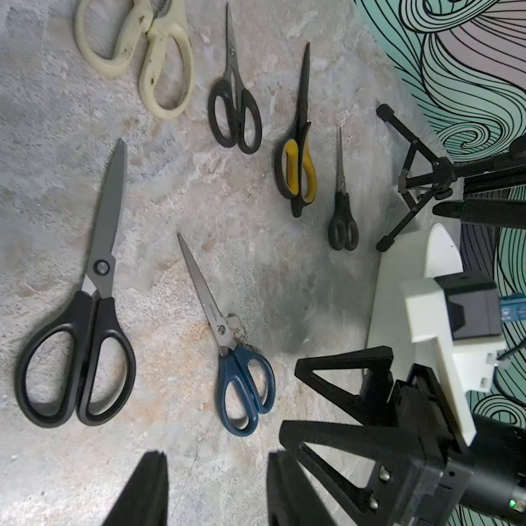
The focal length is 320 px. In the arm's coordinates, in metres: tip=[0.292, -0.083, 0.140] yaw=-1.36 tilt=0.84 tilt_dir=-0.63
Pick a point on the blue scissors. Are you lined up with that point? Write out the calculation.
Blue scissors: at (235, 360)
Spot straight below the gripper: (85, 386)
Offset right in the image ≈ 0.125 m
Offset up in the image ≈ 0.000 m
Image right, in the arm's axes = (cos(yaw), sin(yaw)) = (cos(-1.36), sin(-1.36)) = (0.209, -0.978)
Image up, in the arm's axes = (-sin(yaw), cos(yaw)) = (0.978, 0.209)
Move = offset right · image right + offset up · image up = 0.125 · (0.209, -0.978) + 0.000 · (0.978, 0.209) = (0.026, -0.122) m
New position = tip + move = (0.292, -0.083) + (0.026, -0.122) = (0.318, -0.205) m
Distance to move = √(0.026² + (-0.122)²) = 0.125 m
Lined up (within 0.02 m)? 0.125 ≥ 0.02, so no
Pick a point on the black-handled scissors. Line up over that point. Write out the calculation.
Black-handled scissors: at (88, 320)
Spot straight below the gripper: (85, 386)
Offset right in the image ≈ 0.002 m
Offset up in the image ≈ 0.036 m
Image right, in the arm's axes = (cos(yaw), sin(yaw)) = (cos(-1.36), sin(-1.36)) = (0.209, -0.978)
Image up, in the arm's axes = (-sin(yaw), cos(yaw)) = (0.978, 0.209)
Move = offset right · image right + offset up · image up = 0.002 · (0.209, -0.978) + 0.036 · (0.978, 0.209) = (0.036, 0.006) m
New position = tip + move = (0.292, -0.083) + (0.036, 0.006) = (0.328, -0.077) m
Distance to move = √(0.036² + 0.006²) = 0.036 m
Lined up before moving (within 0.02 m)? 0.036 ≥ 0.02, so no
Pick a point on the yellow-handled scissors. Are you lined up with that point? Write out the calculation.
Yellow-handled scissors: at (168, 27)
Spot straight below the gripper: (85, 386)
Offset right in the image ≈ 0.051 m
Offset up in the image ≈ 0.229 m
Image right, in the arm's axes = (cos(yaw), sin(yaw)) = (cos(-1.36), sin(-1.36)) = (0.209, -0.978)
Image up, in the arm's axes = (-sin(yaw), cos(yaw)) = (0.978, 0.209)
Move = offset right · image right + offset up · image up = 0.051 · (0.209, -0.978) + 0.229 · (0.978, 0.209) = (0.235, -0.002) m
New position = tip + move = (0.292, -0.083) + (0.235, -0.002) = (0.527, -0.085) m
Distance to move = √(0.235² + (-0.002)²) = 0.235 m
Lined up (within 0.02 m)? 0.235 ≥ 0.02, so no
